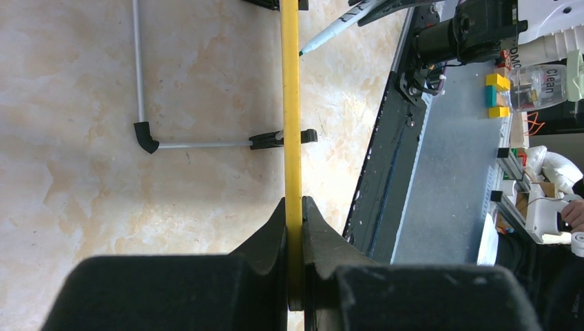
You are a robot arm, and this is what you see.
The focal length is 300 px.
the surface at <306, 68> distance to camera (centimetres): 35.0
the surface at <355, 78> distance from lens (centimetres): 41.0
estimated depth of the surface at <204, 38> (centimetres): 26.8
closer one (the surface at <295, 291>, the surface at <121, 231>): surface at <295, 291>
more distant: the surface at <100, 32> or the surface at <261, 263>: surface at <100, 32>
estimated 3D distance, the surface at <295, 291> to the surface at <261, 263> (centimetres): 4.6
